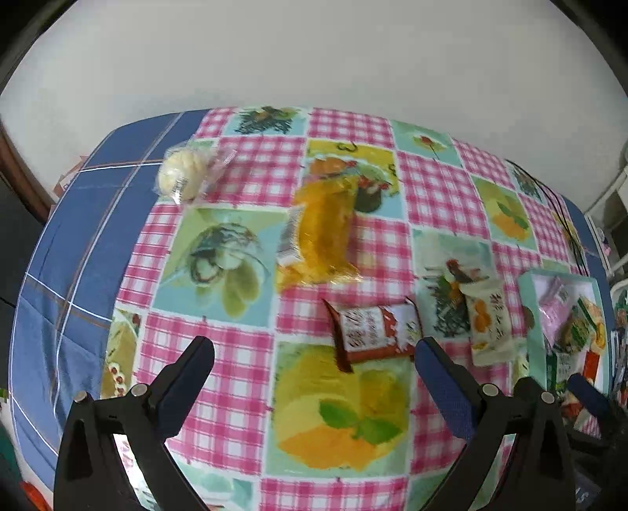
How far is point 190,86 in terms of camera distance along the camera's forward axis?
0.943 feet

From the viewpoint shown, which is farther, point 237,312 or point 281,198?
point 281,198

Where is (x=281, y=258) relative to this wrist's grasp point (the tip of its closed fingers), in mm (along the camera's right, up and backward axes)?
(-23, 44, -50)

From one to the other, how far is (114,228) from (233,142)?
0.193 m

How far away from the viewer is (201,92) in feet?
0.987

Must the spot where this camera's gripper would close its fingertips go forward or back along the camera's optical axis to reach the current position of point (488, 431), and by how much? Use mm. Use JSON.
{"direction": "back", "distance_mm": 87}

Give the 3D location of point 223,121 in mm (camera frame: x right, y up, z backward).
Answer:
(-136, 225, -297)

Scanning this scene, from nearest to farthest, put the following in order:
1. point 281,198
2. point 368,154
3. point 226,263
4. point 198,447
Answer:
point 198,447, point 226,263, point 281,198, point 368,154

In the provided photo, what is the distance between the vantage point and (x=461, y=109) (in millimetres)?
278

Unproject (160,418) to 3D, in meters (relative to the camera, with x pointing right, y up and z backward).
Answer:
(-0.048, -0.047, -0.054)

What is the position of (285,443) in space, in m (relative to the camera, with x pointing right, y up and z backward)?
(-0.020, -0.131, -0.148)

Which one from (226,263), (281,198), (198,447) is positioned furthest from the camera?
(281,198)

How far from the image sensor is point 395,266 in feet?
0.714

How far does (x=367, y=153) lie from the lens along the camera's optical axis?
0.906 ft

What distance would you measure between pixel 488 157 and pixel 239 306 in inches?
18.23

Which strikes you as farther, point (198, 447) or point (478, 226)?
point (478, 226)

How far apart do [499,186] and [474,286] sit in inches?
8.66

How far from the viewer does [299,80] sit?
28.5cm

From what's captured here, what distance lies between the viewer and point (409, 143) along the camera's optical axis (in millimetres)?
296

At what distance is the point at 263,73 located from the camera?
275mm

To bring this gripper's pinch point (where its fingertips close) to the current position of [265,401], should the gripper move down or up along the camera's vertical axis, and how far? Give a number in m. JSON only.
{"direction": "down", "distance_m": 0.066}

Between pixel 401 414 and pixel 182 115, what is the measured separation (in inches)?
20.77

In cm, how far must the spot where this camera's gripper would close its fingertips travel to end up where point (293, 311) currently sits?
6.6

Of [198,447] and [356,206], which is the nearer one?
[198,447]

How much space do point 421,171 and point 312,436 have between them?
0.314 meters

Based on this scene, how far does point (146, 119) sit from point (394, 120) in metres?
0.475

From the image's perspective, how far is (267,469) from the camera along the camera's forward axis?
0.448 feet
